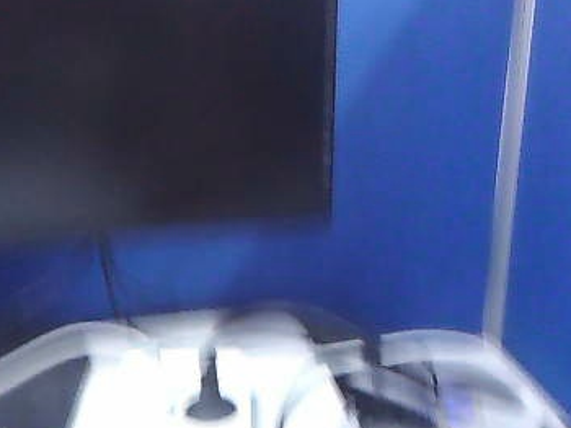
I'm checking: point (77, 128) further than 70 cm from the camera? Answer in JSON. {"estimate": false}
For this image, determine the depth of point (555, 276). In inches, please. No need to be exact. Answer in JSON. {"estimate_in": 24}
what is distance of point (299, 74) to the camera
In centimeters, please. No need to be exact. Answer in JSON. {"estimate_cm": 46}
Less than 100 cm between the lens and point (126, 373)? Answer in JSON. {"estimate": true}
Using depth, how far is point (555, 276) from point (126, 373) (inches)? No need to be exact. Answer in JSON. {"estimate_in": 14}
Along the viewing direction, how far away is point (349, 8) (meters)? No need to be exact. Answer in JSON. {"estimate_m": 0.58}
